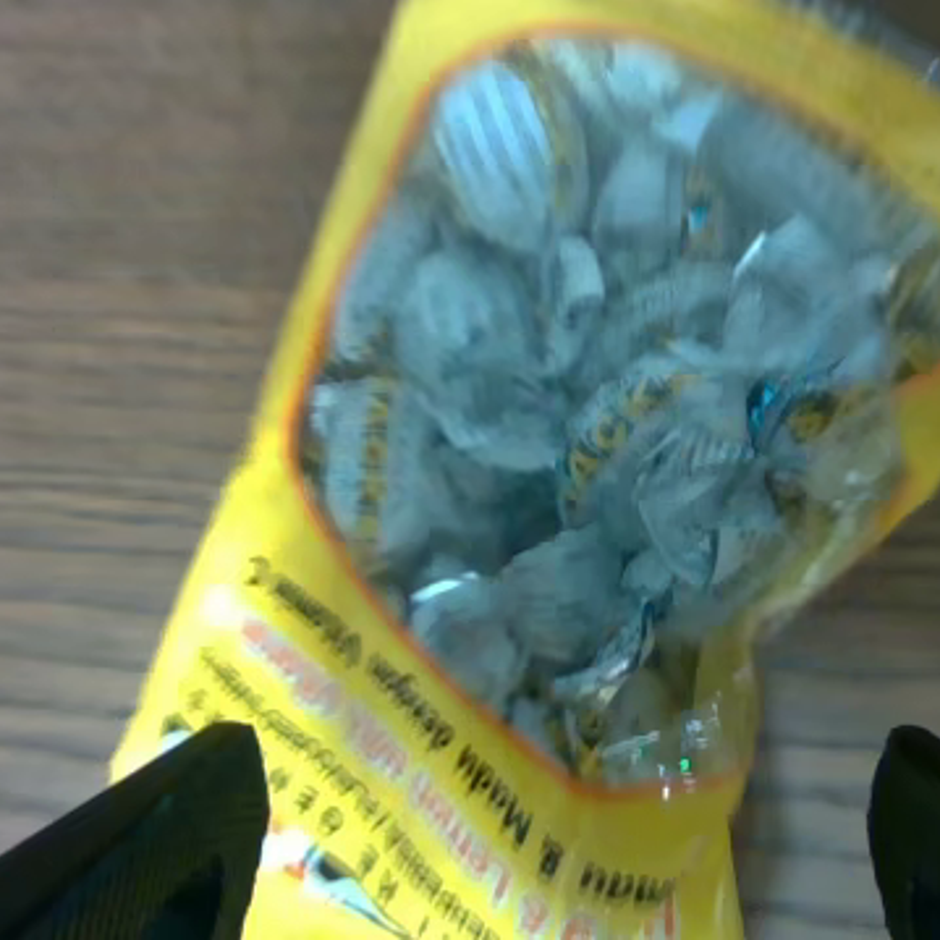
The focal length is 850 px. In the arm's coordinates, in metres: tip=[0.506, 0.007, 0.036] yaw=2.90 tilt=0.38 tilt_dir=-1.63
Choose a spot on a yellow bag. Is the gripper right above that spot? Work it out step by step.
Yellow bag: pixel (551, 205)
Going straight down, the gripper lands at: (564, 706)
Gap right in the picture ≈ -0.003 m
Gap up in the picture ≈ 0.068 m
Picture right, in the arm's axes = (cos(yaw), sin(yaw)) = (cos(2.90), sin(2.90)) = (-0.971, 0.239)
Picture up, in the arm's axes = (-sin(yaw), cos(yaw)) = (-0.239, -0.971)
Move = gap right × picture right + gap up × picture up = -0.003 × (-0.971, 0.239) + 0.068 × (-0.239, -0.971) = (-0.013, -0.067) m
New position = tip + move = (0.506, 0.007) + (-0.013, -0.067) = (0.493, -0.060) m
Length of the move = √((-0.013)² + (-0.067)²) = 0.068 m
Lined up (within 0.02 m)? 0.068 ≥ 0.02, so no
